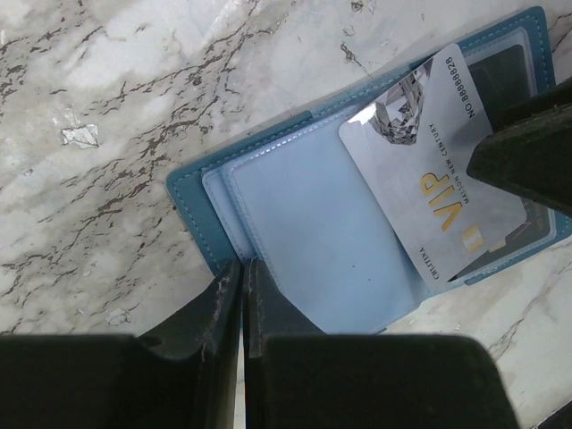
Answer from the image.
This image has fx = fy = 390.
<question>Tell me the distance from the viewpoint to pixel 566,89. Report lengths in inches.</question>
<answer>5.3 in.</answer>
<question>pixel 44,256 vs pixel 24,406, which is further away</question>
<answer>Pixel 44,256.</answer>
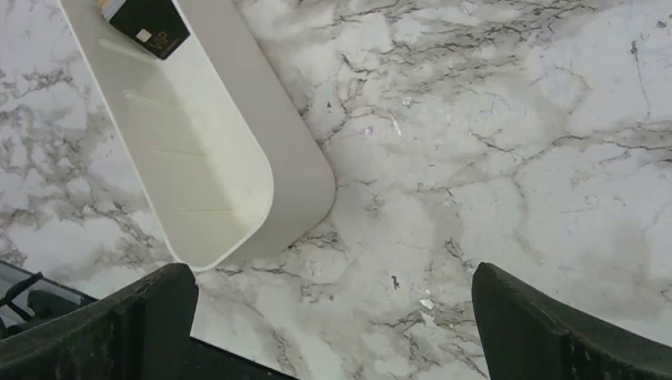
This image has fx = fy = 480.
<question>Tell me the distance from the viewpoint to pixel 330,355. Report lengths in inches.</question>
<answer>13.8 in.</answer>
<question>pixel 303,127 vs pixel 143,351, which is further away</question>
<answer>Pixel 303,127.</answer>
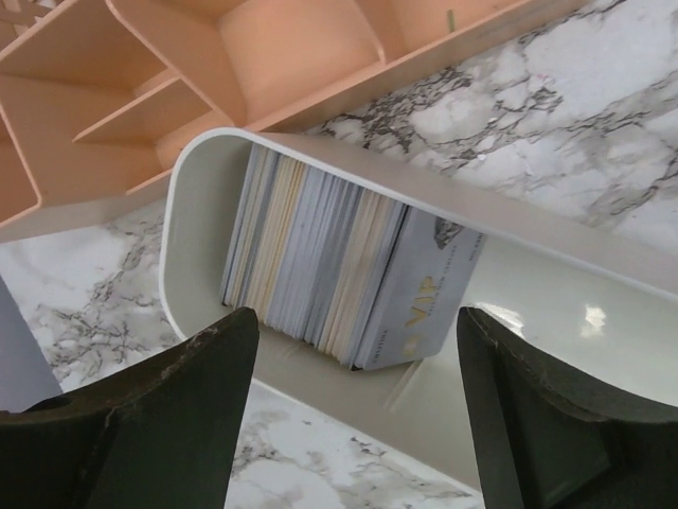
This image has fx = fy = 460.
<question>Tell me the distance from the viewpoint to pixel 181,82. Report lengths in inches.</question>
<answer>8.2 in.</answer>
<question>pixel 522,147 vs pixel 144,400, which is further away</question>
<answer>Pixel 522,147.</answer>
